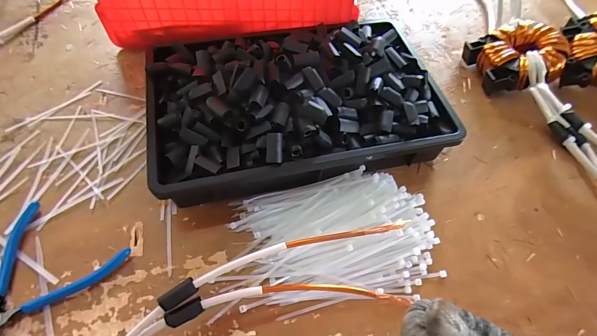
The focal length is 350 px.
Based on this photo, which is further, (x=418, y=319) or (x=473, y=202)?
(x=473, y=202)

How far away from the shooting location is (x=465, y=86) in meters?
0.549

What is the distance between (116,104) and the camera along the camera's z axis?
0.507m

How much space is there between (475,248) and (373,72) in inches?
9.75

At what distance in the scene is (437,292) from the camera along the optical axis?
0.370 m

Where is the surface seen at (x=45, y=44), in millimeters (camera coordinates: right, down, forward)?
(-408, -200, 577)

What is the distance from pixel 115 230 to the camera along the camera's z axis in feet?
1.303

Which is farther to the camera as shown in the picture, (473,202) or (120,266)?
(473,202)

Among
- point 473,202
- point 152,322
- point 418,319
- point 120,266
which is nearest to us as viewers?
point 418,319

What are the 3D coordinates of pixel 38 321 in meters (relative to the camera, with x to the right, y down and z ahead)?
(-0.254, 0.151, 0.343)

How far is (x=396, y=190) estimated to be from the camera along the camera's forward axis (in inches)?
15.99

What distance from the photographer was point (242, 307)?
35.3cm

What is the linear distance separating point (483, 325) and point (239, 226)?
0.873ft

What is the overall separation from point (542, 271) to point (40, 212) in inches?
22.83

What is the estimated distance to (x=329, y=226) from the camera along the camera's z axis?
0.389 metres

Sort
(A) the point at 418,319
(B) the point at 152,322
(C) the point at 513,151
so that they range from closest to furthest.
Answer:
1. (A) the point at 418,319
2. (B) the point at 152,322
3. (C) the point at 513,151

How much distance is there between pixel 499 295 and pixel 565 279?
86mm

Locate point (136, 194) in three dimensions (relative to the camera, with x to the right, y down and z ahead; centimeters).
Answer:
(-19.6, 3.3, 42.7)

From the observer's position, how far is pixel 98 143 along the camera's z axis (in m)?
0.464

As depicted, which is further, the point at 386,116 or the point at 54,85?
the point at 54,85

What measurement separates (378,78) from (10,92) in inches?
20.50

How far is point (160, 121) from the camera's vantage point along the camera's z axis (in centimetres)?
40.9

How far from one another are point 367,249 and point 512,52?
391 mm
